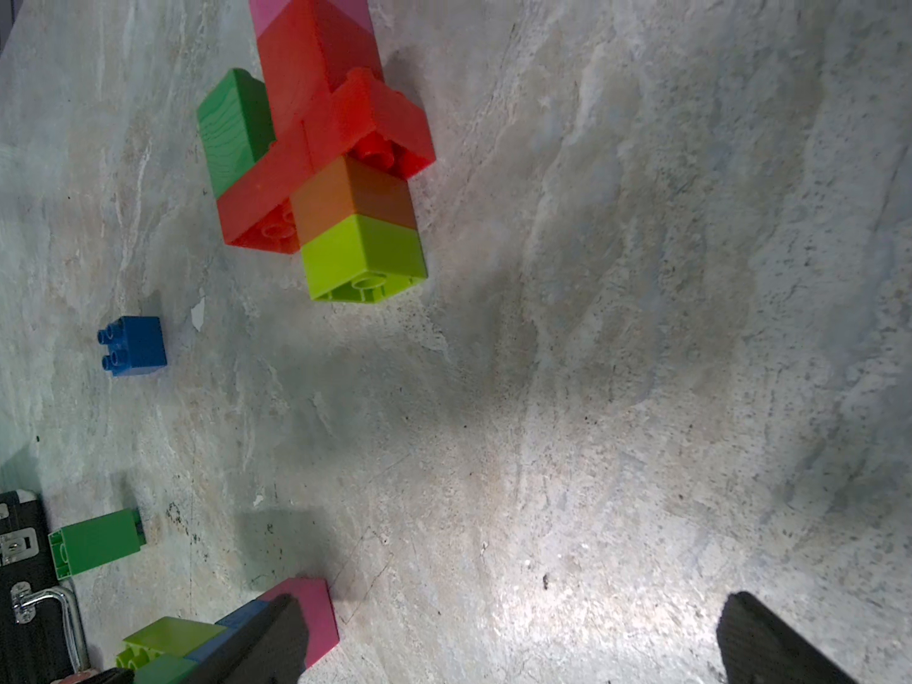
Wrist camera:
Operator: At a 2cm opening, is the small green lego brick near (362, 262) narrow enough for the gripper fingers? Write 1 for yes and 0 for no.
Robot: 0
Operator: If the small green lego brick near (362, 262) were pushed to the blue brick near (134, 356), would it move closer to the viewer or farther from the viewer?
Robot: Farther
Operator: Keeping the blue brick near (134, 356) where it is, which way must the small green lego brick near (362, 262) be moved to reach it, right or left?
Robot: Left
